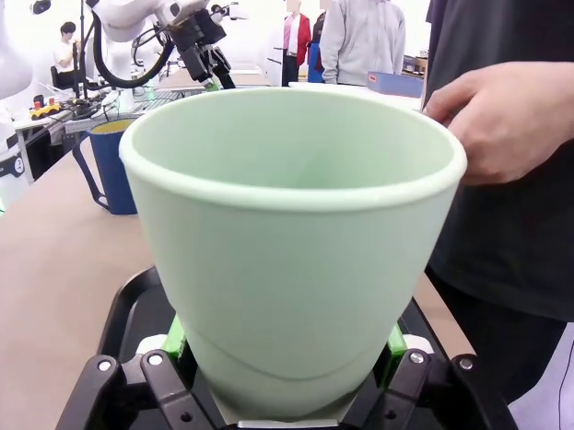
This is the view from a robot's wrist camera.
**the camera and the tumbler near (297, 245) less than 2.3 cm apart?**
No

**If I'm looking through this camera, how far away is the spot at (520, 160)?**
17.8 cm

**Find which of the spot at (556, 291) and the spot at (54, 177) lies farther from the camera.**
The spot at (54, 177)

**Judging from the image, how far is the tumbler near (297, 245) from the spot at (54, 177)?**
65.2 cm

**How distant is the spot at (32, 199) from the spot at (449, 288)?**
65.0 cm

